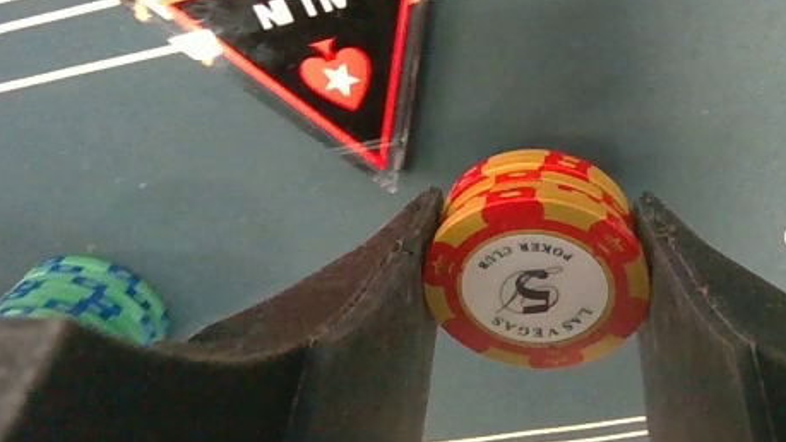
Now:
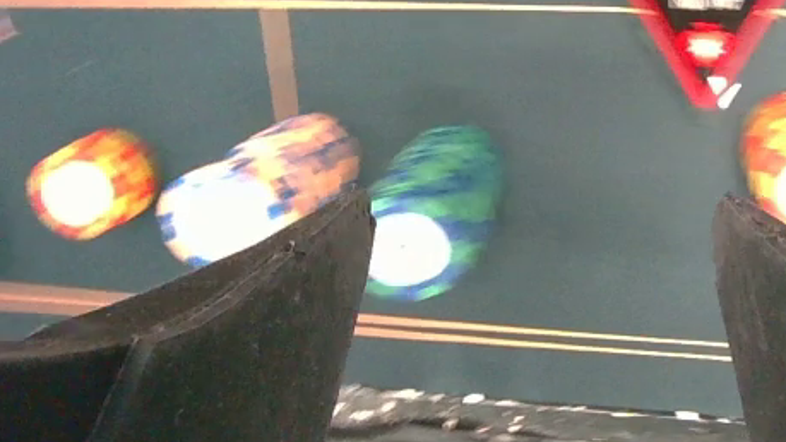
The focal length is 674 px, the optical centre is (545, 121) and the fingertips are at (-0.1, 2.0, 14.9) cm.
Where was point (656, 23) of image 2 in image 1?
[244, 59]
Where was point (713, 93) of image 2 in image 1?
[381, 150]
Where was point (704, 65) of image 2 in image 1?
[349, 110]
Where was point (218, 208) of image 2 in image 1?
out of view
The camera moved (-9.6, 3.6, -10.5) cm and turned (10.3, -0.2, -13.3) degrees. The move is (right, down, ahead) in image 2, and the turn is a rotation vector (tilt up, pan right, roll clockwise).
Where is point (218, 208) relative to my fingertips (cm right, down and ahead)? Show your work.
In image 1: out of view, so can't triangulate
Depth ≈ 22.9 cm
Right of the camera = (x - centre x) * depth / focal length = (218 - 545) * 22.9 / 674 = -11.1 cm
Down from the camera = (y - centre y) * depth / focal length = (208 - 121) * 22.9 / 674 = 3.0 cm
From the fingertips = (right, down, depth) - fingertips = (-11.1, 3.0, 22.9) - (-0.1, 2.0, 14.9) = (-11.0, 1.0, 8.0) cm
Between the fingers? no
